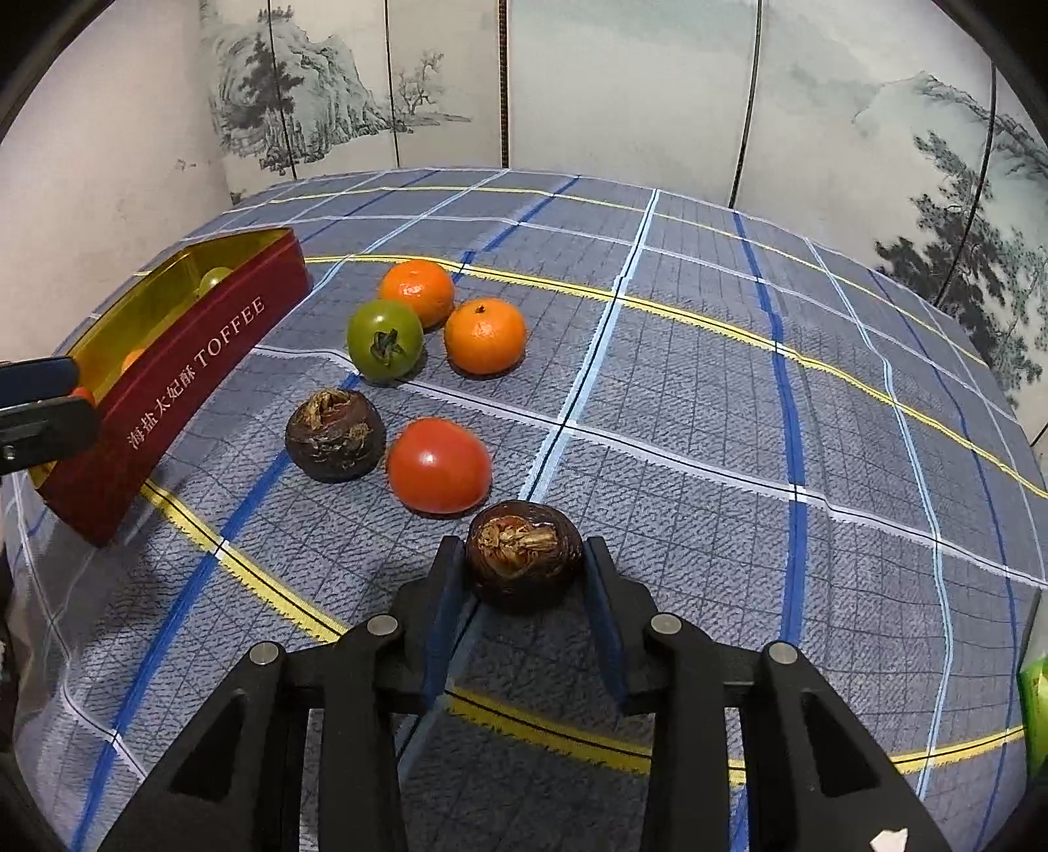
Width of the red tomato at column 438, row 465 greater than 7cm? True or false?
False
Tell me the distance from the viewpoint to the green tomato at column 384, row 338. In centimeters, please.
16.0cm
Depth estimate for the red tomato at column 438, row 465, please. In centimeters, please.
12.2cm
